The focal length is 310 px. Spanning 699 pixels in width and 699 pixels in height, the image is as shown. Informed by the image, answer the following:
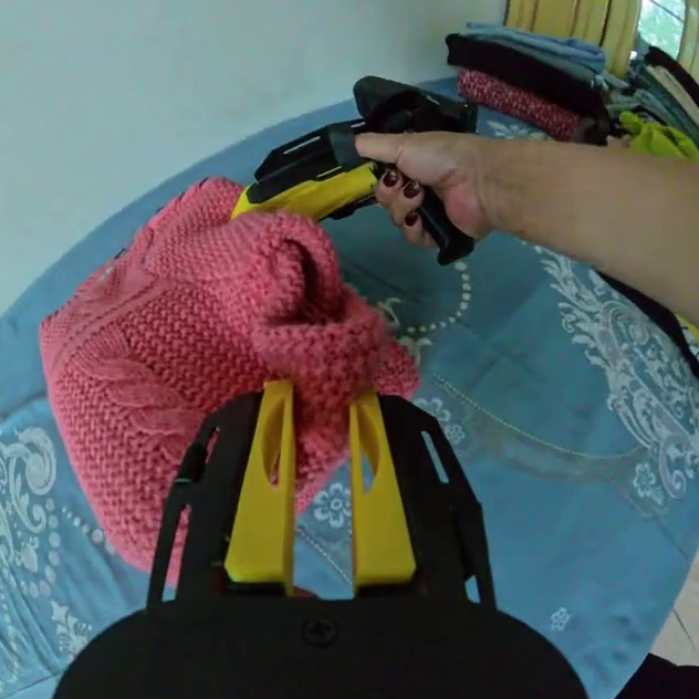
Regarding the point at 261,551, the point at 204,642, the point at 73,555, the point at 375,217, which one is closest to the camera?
the point at 204,642

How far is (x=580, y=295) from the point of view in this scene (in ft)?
1.352

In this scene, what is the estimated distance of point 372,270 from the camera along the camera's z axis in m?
0.423

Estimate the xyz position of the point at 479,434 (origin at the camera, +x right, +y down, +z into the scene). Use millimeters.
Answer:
(142, 87, 314)

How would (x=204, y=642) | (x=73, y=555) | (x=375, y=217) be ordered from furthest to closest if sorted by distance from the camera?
1. (x=375, y=217)
2. (x=73, y=555)
3. (x=204, y=642)

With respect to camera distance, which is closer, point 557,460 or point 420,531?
point 420,531

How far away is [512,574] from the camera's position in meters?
0.238

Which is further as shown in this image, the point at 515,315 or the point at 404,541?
the point at 515,315

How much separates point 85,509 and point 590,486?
605 mm

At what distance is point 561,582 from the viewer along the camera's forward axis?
0.228 metres

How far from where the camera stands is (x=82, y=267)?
458 millimetres

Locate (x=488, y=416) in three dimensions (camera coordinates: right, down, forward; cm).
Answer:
(15.6, 7.0, 32.4)

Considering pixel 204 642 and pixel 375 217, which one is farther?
pixel 375 217

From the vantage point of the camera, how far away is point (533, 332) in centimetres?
37.8

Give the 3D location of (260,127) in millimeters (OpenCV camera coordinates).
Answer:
(-206, -566, 663)

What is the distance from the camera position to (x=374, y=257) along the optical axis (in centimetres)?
43.5

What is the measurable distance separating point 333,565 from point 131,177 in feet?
2.580

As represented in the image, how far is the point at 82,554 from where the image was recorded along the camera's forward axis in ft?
0.740

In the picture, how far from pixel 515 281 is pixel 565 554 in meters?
0.358

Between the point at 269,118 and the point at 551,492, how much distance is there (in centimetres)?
92.6

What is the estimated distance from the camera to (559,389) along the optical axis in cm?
33.9

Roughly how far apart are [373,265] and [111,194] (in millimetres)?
584

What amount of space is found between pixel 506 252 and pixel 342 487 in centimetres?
41.5
